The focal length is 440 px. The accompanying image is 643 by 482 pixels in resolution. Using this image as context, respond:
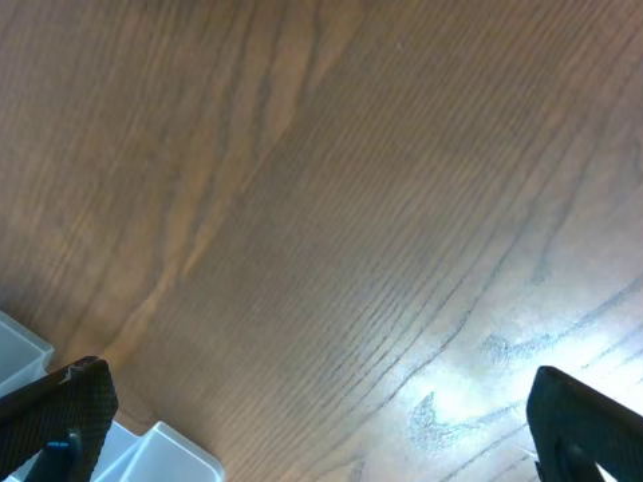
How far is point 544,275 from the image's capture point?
0.26 m

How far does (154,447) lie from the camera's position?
33.6 centimetres

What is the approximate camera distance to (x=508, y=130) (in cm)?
24.7

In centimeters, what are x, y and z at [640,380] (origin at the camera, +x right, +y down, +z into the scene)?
(19.5, 8.5, 26.5)

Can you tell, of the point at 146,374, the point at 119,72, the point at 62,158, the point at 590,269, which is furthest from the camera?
the point at 146,374

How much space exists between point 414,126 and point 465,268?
9.2 centimetres

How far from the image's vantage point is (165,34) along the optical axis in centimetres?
27.0

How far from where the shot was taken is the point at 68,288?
0.33 metres

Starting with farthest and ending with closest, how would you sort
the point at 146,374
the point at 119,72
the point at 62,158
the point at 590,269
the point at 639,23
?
the point at 146,374 → the point at 62,158 → the point at 119,72 → the point at 590,269 → the point at 639,23

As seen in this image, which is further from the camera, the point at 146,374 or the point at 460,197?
the point at 146,374

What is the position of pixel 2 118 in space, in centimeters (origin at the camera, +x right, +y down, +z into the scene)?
(-23.0, -8.8, 30.6)

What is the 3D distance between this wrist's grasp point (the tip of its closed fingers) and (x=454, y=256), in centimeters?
19.4

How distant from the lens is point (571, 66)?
0.768ft

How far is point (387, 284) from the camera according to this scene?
281mm

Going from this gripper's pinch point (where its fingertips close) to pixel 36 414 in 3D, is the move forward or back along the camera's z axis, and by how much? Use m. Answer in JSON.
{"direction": "back", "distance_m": 0.020}

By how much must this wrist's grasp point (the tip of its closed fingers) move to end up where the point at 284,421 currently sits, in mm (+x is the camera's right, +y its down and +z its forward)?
(-25, 98, 224)

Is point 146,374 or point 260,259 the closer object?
point 260,259

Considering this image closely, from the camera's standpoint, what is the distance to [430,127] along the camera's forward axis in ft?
0.83

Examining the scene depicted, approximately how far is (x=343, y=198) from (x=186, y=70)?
128 millimetres

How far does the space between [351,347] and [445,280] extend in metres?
0.08

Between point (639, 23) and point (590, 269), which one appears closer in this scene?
point (639, 23)

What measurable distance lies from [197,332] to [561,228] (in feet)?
0.82

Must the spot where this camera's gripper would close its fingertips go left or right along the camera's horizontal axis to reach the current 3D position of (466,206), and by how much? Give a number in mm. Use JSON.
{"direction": "right", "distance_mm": 88}

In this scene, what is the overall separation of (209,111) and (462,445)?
10.98 inches

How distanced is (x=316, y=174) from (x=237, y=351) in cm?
14.0

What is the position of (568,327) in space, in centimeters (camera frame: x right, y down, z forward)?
(15.1, 5.3, 26.6)

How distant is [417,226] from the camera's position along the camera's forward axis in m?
0.27
